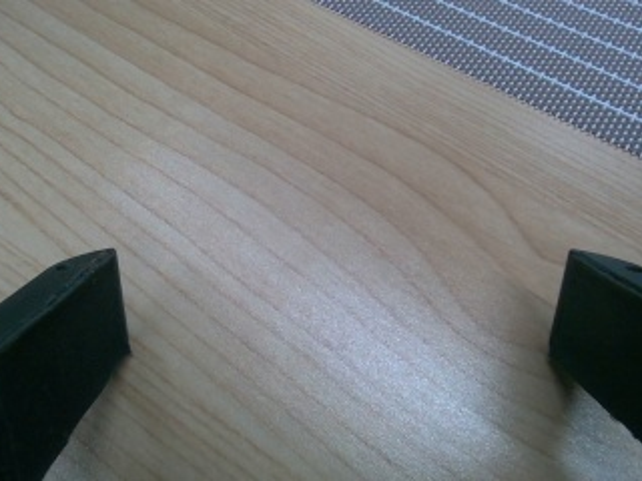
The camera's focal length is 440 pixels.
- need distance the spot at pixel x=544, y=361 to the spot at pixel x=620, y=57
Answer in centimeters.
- approx 10.4 cm
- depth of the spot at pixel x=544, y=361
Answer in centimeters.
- Close to 9.7 cm.
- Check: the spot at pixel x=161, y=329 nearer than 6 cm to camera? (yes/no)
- no
